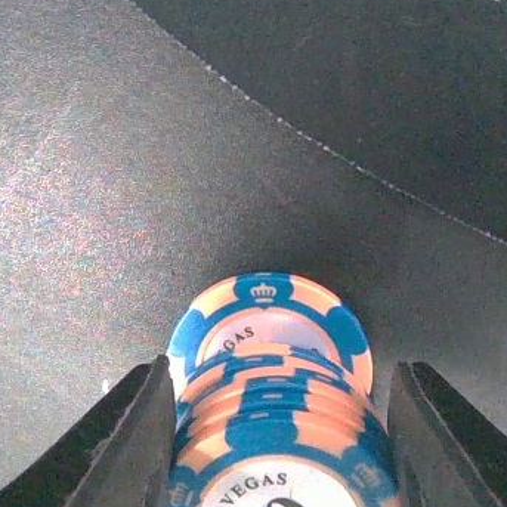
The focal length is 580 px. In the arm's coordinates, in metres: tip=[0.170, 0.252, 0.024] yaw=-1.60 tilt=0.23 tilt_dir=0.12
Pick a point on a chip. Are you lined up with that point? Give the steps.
Chip: at (260, 308)
Where the gripper would land: (282, 393)
Error right in the image ≈ -0.005 m
Error up in the image ≈ 0.009 m
Image right, in the arm's axes = (cos(yaw), sin(yaw)) = (cos(-1.60), sin(-1.60)) = (-0.029, -1.000)
Image up, in the arm's axes = (-sin(yaw), cos(yaw)) = (1.000, -0.029)
Move = error right × image right + error up × image up = -0.005 × (-0.029, -1.000) + 0.009 × (1.000, -0.029) = (0.009, 0.005) m
Goal = tip + move = (0.170, 0.252) + (0.009, 0.005) = (0.179, 0.257) m
Length of the move = √(0.009² + 0.005²) = 0.010 m
Lined up (within 0.02 m)? 0.010 < 0.02, so yes
